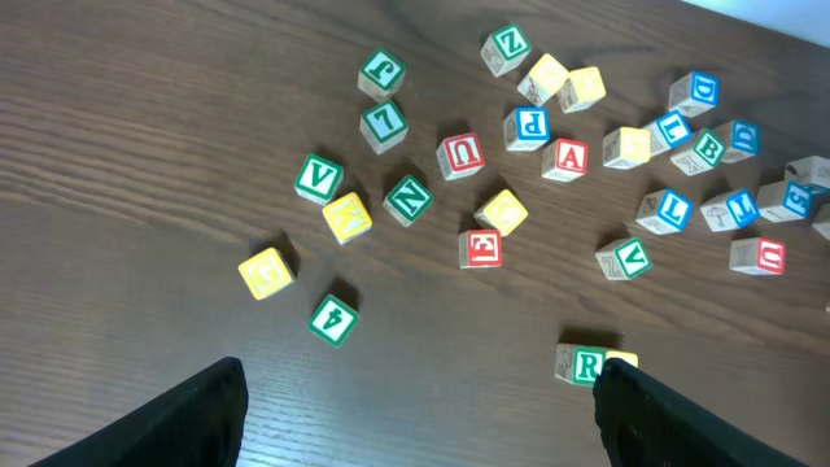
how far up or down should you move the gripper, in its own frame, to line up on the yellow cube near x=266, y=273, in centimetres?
9.5 centimetres down
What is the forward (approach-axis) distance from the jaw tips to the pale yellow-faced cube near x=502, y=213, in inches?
Approximately 10.2 inches
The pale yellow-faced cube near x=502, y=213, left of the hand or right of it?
Right
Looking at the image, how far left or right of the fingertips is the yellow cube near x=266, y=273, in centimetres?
11.4 centimetres left
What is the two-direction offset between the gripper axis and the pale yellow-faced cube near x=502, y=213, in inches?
2.8 inches right, 2.7 inches down
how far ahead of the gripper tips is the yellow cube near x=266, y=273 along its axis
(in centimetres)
Approximately 20.2 centimetres
